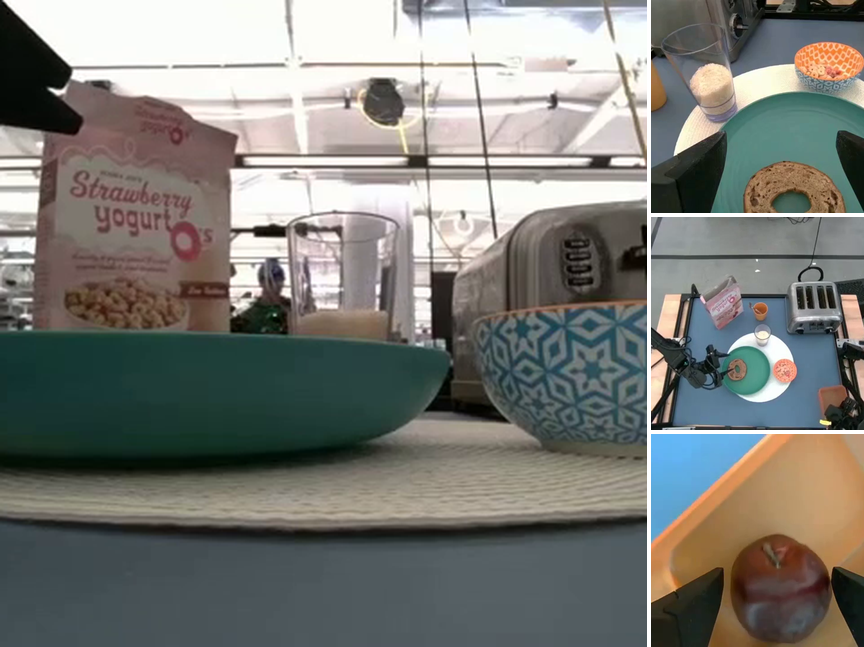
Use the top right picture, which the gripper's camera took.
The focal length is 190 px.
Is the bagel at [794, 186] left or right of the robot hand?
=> For the bagel at [794, 186], it's right.
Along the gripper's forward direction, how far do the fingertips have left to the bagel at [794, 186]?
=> Close to 3.3 in.
